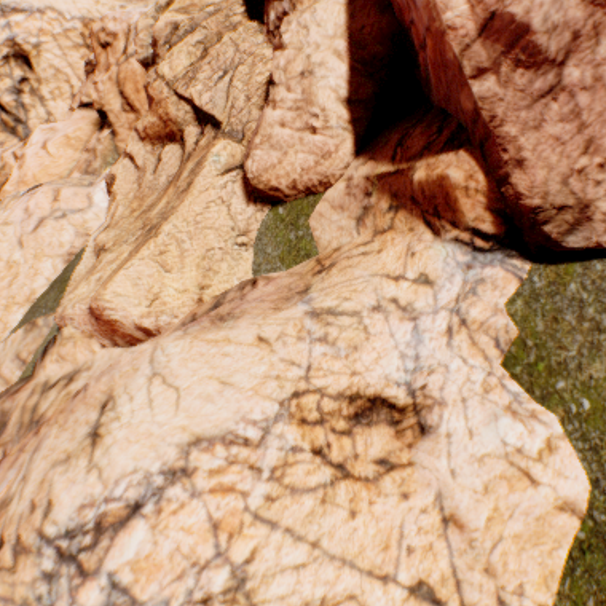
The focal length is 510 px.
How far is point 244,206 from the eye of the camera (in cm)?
655

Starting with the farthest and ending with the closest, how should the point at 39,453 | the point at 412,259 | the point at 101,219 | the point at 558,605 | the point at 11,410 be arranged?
the point at 101,219 → the point at 11,410 → the point at 412,259 → the point at 39,453 → the point at 558,605

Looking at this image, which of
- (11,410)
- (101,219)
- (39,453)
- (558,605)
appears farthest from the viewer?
(101,219)

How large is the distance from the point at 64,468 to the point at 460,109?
4166 mm

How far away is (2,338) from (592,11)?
11213mm

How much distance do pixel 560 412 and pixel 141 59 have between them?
8.45 meters

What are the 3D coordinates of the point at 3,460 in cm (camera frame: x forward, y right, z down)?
(464, -250, 127)

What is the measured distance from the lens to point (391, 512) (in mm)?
3882

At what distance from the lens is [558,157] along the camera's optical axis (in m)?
3.74

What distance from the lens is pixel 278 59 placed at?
586cm

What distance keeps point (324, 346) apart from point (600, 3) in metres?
3.26

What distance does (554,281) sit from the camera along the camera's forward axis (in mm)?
4124

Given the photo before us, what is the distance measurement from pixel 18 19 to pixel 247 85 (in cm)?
4186

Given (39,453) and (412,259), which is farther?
(412,259)

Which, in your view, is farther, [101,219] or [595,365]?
[101,219]

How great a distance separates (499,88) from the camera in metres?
3.76

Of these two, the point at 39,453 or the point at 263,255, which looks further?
the point at 263,255

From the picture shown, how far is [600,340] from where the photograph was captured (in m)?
3.82

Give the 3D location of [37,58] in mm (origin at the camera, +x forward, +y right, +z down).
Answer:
(38034, -20599, -19111)

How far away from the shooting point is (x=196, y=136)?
762 cm

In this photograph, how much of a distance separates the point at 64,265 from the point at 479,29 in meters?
9.75

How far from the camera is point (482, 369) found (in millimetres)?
4212

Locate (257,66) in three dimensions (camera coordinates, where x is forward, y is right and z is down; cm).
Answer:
(682, -64, -336)
